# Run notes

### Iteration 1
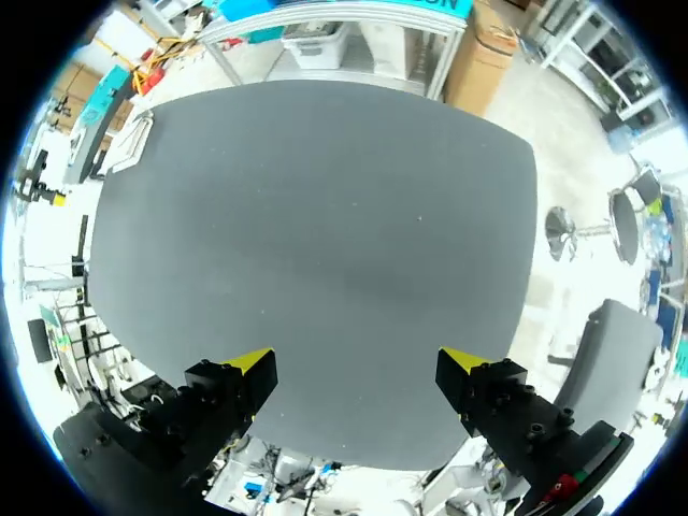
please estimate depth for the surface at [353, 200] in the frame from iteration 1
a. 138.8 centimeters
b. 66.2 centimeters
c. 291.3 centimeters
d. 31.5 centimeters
d. 31.5 centimeters


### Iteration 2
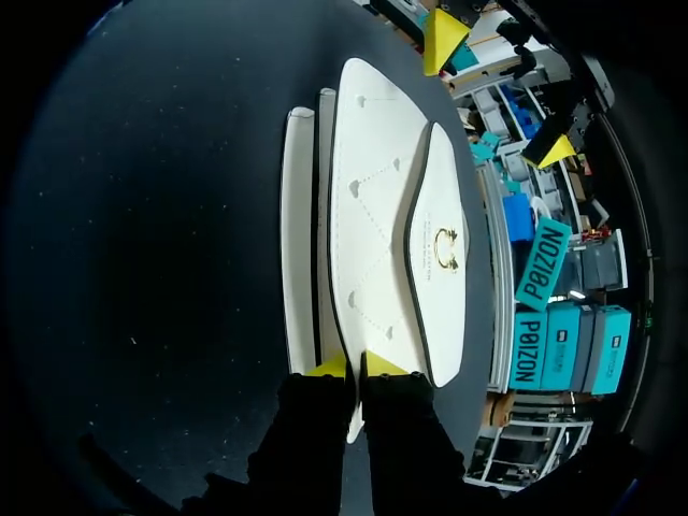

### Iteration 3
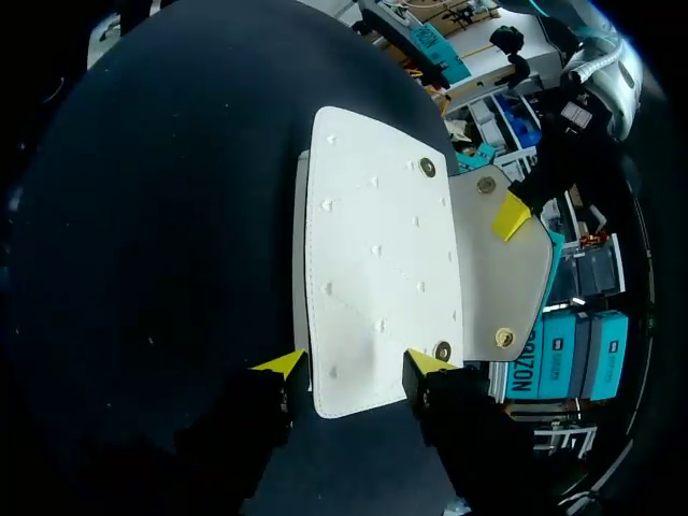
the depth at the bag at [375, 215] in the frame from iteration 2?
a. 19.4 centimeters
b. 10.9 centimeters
b. 10.9 centimeters

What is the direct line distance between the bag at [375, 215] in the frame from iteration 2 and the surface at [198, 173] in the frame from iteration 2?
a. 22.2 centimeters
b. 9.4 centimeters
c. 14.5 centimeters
b. 9.4 centimeters

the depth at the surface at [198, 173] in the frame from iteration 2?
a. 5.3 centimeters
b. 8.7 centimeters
b. 8.7 centimeters

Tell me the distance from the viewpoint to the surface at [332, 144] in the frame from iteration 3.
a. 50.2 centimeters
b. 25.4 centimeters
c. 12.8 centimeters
c. 12.8 centimeters

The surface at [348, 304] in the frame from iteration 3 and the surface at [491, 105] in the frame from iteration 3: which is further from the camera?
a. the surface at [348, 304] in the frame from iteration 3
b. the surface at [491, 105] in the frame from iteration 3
b. the surface at [491, 105] in the frame from iteration 3

